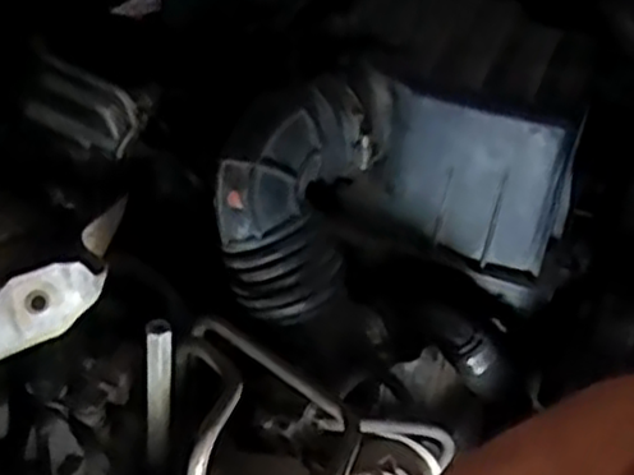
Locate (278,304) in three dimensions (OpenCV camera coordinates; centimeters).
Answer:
(-2.5, 4.4, 56.8)

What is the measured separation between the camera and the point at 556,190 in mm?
593

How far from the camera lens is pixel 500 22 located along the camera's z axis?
685 mm

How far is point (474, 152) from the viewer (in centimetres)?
58.8

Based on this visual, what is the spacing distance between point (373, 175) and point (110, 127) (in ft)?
0.666

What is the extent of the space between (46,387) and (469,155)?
308mm

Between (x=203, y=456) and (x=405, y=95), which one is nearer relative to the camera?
(x=203, y=456)

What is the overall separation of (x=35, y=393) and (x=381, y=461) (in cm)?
19.8

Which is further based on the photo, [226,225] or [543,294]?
[543,294]

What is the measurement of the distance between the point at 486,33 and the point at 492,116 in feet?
0.408

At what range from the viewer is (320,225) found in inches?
23.94

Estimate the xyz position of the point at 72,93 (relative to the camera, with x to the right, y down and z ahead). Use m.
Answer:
(-0.184, -0.108, 0.653)

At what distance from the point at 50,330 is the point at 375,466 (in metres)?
0.199

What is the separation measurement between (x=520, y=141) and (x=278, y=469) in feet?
0.852

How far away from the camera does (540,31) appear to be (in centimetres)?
68.6

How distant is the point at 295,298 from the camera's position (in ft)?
1.838

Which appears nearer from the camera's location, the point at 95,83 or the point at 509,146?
the point at 509,146

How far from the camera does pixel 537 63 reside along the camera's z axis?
2.062 ft

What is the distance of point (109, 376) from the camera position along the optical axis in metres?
0.529

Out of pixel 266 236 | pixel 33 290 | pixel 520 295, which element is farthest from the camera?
pixel 520 295

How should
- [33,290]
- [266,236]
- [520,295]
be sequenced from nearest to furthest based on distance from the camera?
1. [33,290]
2. [266,236]
3. [520,295]

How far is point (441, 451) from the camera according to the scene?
528 mm

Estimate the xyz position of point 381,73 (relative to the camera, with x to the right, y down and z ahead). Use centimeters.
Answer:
(4.4, -11.2, 59.5)
